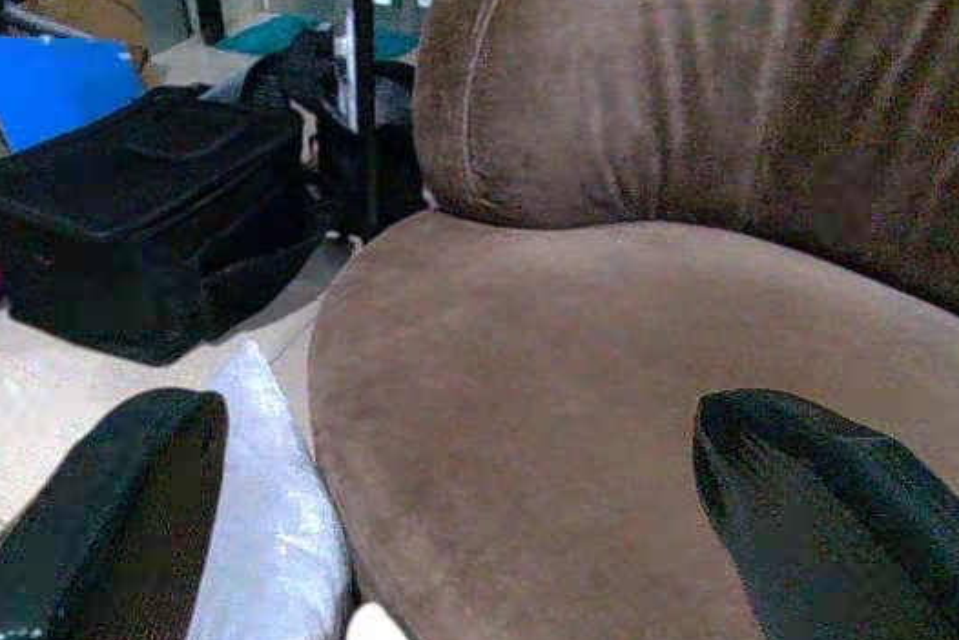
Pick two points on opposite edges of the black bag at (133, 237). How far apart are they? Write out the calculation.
Actual span ≈ 49.6 cm
Edges: (7, 291), (299, 167)
Span in the image = √((299 - 7)² + (291 - 167)²) = 317 px
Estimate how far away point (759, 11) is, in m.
0.62
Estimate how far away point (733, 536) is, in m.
0.10
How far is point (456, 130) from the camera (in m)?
0.66
